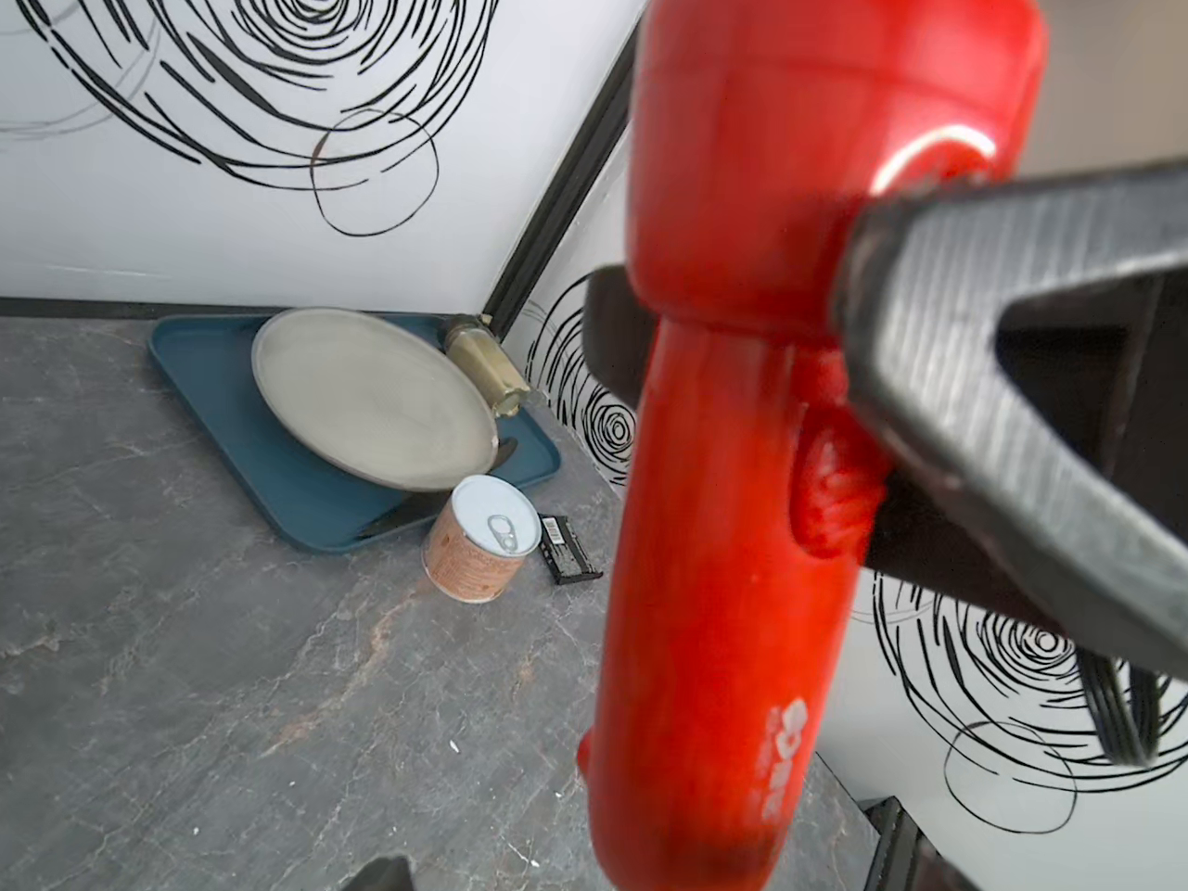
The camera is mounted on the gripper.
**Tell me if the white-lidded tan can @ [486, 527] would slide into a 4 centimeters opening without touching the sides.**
No

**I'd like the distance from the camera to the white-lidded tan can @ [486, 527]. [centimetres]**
47.6 centimeters

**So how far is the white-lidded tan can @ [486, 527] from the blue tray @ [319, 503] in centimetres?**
12.2 centimeters

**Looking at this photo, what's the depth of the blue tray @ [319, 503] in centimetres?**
46.2 centimeters

